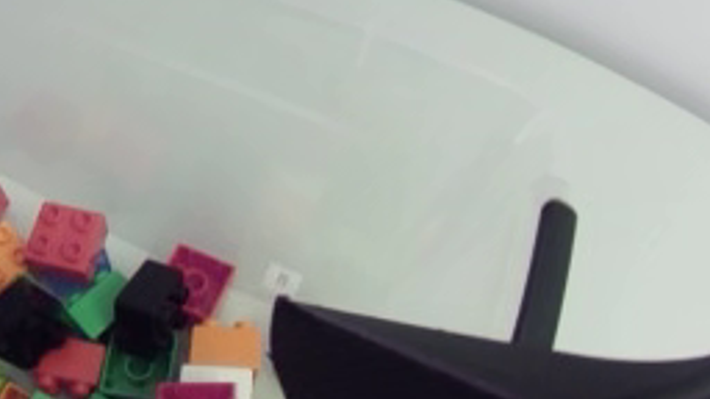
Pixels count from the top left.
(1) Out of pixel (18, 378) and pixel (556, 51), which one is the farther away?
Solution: pixel (556, 51)
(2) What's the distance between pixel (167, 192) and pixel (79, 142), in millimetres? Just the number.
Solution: 48
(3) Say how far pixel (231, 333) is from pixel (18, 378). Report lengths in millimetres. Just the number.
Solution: 102
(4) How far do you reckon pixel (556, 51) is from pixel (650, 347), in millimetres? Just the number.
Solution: 229
